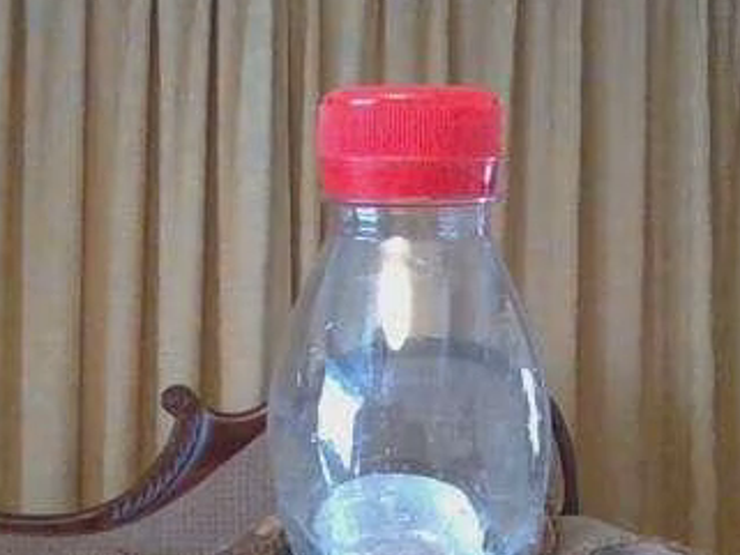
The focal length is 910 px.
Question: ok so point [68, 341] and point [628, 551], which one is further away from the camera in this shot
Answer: Point [68, 341]

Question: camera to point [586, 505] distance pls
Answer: 2.39 m

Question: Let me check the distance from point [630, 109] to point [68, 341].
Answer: 1.63 m

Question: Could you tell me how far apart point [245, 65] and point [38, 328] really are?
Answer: 0.86 m

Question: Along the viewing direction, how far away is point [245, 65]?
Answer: 2.38 m

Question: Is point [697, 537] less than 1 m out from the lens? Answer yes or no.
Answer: No

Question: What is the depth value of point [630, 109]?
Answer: 2.53 m

